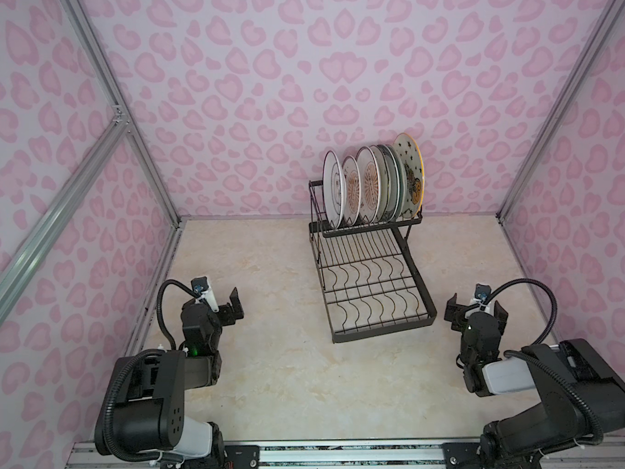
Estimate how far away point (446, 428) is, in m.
0.80
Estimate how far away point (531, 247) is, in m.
1.12
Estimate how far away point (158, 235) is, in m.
1.18
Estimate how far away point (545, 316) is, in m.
1.03
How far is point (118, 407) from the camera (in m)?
0.46
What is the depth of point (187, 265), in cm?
111.9
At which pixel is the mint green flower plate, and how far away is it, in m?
(395, 208), 0.841 m
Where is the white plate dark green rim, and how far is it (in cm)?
(393, 207), 84.0 cm
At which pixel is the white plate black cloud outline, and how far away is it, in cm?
(331, 193), 94.7 cm
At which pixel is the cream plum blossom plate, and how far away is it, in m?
(382, 210), 0.837 m
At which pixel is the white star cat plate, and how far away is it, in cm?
(415, 187), 86.8 cm
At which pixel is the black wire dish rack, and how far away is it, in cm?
(373, 283), 103.0 cm
